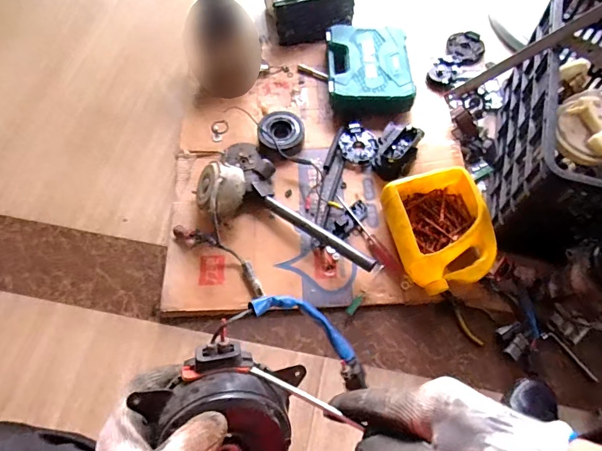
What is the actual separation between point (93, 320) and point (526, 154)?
2.814ft

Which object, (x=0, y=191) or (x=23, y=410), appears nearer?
(x=23, y=410)

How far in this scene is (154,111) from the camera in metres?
1.049

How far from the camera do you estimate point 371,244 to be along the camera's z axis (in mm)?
846

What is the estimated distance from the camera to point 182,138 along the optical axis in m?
0.985

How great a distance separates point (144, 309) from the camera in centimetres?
82.2

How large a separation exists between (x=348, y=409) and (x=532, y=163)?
598 millimetres

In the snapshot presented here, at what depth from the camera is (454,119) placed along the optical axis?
3.145 ft

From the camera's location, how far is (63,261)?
2.893ft

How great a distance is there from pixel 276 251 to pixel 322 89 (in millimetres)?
438

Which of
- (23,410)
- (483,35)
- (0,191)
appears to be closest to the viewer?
(23,410)

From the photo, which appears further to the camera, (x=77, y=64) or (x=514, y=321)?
(x=77, y=64)

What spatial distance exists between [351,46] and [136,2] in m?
0.702

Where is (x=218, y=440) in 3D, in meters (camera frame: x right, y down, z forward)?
(-0.052, 0.137, 0.272)

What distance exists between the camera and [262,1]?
3.981 feet

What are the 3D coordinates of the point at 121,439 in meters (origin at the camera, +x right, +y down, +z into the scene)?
(-0.120, 0.145, 0.292)

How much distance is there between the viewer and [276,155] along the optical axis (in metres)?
0.950

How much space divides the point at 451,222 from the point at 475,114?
0.283 metres

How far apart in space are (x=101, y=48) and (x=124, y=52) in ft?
0.238

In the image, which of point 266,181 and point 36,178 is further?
point 36,178

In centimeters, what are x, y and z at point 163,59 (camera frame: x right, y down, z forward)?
(-36.2, -44.0, 113.9)

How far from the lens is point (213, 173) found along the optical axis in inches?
32.64

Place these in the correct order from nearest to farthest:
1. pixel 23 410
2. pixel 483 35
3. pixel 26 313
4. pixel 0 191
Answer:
1. pixel 23 410
2. pixel 26 313
3. pixel 0 191
4. pixel 483 35
